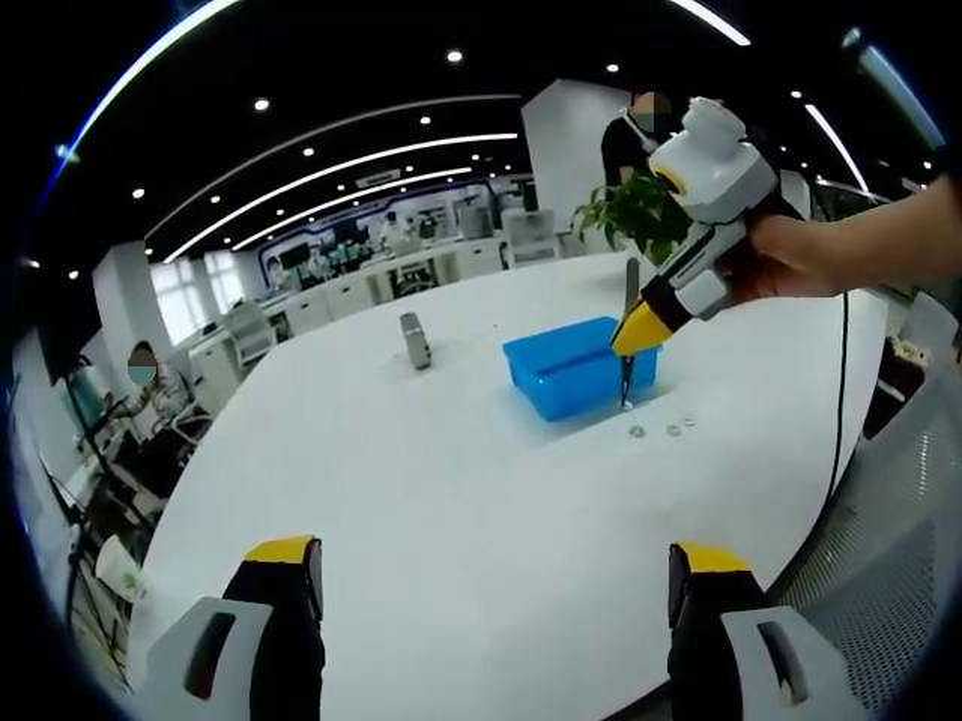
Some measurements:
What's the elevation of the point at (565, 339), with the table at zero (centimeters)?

about 3.6 cm

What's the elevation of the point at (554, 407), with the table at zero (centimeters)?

about 1.9 cm

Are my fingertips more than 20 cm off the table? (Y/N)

N

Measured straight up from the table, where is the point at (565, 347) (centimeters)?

about 2.6 cm

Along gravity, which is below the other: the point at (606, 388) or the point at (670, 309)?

the point at (606, 388)

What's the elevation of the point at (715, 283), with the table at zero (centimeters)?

about 16.6 cm

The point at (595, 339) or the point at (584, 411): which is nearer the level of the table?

the point at (584, 411)

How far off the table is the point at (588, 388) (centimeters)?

about 2.8 cm

